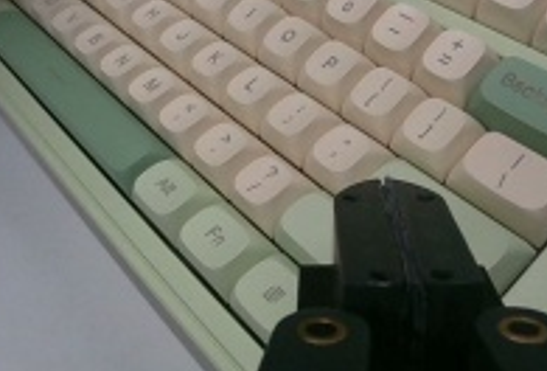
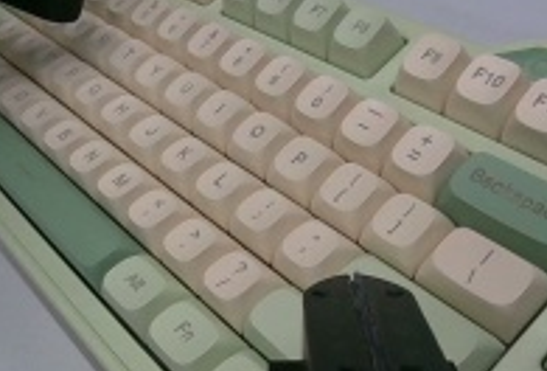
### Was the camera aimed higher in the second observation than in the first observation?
Yes.

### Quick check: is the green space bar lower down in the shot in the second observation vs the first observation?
Yes.

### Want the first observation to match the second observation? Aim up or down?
Up.

